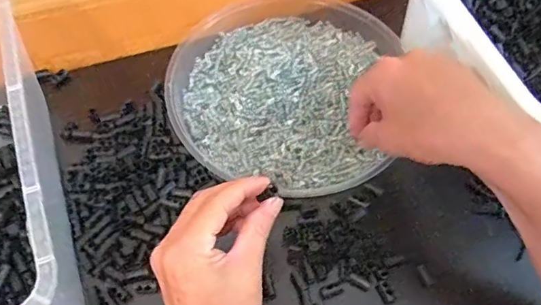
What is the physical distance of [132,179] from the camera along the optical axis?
1.401 ft

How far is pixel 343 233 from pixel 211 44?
0.789ft

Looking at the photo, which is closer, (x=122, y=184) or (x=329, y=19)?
(x=122, y=184)

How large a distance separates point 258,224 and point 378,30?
0.269 m

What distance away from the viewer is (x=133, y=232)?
0.401 meters

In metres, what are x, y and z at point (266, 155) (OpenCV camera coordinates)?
(-0.003, 0.004, 0.428)

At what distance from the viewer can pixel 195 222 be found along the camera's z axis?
30.9 cm

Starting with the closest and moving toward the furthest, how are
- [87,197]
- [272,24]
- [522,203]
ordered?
1. [522,203]
2. [87,197]
3. [272,24]

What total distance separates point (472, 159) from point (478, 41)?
107 millimetres

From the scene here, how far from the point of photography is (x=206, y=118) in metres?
0.455

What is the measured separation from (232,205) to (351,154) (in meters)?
0.161

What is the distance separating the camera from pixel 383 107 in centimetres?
34.5

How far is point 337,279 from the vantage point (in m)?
0.385

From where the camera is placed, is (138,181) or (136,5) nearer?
(138,181)

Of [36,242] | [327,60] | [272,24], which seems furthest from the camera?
[272,24]

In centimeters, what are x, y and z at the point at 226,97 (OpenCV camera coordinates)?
(-4.1, -5.2, 46.0)

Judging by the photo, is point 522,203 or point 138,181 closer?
point 522,203

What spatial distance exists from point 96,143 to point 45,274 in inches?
8.88

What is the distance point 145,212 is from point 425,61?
25.7cm

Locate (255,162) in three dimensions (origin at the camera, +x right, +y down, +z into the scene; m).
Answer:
(-0.012, 0.010, 0.423)

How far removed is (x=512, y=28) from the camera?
0.452 meters

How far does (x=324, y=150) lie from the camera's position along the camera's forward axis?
17.31 inches

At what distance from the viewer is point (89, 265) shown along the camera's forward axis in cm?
38.8
